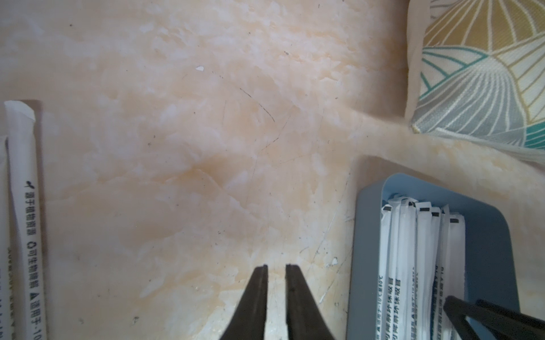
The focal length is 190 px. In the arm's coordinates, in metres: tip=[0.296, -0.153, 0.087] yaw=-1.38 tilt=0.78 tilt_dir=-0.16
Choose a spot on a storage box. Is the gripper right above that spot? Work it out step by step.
Storage box: at (491, 280)
Spot straight below the gripper: (246, 252)
Offset right in the image: about 0.287 m
Offset up in the image: about -0.039 m
Image right, in the arm's axes = (cos(yaw), sin(yaw)) = (cos(-1.38), sin(-1.38)) = (0.190, -0.982)
Image up, in the arm's axes = (-sin(yaw), cos(yaw)) = (0.982, 0.190)
Move = offset right * image right + offset up * image up = 0.287 * (0.190, -0.982) + (-0.039) * (0.982, 0.190) = (0.016, -0.289) m
Target = tip + move = (0.296, -0.153) + (0.016, -0.289) = (0.312, -0.442) m
Length of the move = sqrt(0.016^2 + (-0.289)^2) = 0.289 m
Lined up (within 0.02 m)? 0.289 >= 0.02, so no
